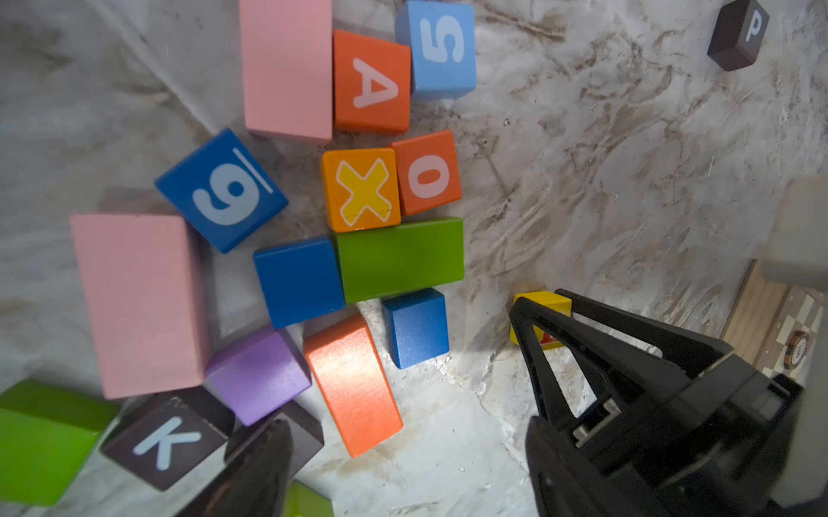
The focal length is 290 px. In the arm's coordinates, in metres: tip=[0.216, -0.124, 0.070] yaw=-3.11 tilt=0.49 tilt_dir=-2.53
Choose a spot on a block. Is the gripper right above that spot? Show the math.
Block: at (370, 83)
Going straight down, the gripper lands at: (370, 366)
Offset right in the image ≈ 0.003 m
Offset up in the image ≈ 0.111 m
Image right, in the arm's axes = (cos(yaw), sin(yaw)) = (cos(-3.11), sin(-3.11)) = (-1.000, -0.032)
Image up, in the arm's axes = (-sin(yaw), cos(yaw)) = (0.032, -1.000)
Move = offset right × image right + offset up × image up = 0.003 × (-1.000, -0.032) + 0.111 × (0.032, -1.000) = (0.001, -0.111) m
New position = tip + move = (0.216, -0.124) + (0.001, -0.111) = (0.217, -0.235) m
Length of the move = √(0.001² + (-0.111)²) = 0.111 m
Lined up (within 0.02 m)? 0.111 ≥ 0.02, so no
